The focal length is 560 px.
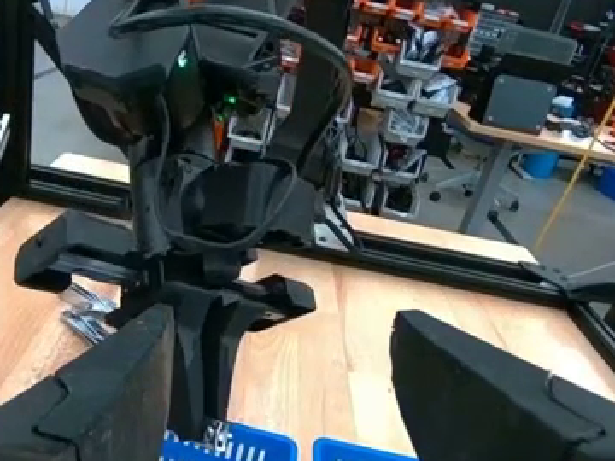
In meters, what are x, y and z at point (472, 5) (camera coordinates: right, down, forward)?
(0.580, -0.807, 2.085)

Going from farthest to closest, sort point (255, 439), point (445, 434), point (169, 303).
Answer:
point (255, 439), point (169, 303), point (445, 434)

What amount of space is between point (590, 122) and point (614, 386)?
212.1cm

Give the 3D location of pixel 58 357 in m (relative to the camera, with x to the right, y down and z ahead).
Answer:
(-0.206, 0.106, 0.432)

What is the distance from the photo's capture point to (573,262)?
3047 millimetres

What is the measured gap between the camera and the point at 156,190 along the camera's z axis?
0.928ft

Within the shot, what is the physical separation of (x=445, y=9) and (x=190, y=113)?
6.540 ft

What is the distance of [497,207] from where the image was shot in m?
3.539

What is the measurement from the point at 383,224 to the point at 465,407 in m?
0.761

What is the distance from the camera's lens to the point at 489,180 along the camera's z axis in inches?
97.58

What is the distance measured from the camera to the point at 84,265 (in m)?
0.243

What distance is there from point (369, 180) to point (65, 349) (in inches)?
77.68

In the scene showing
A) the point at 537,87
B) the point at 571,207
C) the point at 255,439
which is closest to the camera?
the point at 255,439

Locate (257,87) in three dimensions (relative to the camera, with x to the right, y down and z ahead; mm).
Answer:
(-31, -85, 327)

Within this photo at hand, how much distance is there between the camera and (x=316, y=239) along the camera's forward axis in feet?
2.317

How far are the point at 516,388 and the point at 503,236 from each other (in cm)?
322.0

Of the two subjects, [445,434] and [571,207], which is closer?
[445,434]

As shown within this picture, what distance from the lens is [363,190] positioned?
237.5cm

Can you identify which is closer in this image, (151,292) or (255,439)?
(151,292)

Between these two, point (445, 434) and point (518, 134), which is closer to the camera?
point (445, 434)

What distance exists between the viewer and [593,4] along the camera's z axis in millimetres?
4133

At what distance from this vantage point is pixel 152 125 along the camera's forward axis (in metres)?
0.276

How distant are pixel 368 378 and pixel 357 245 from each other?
0.233 metres
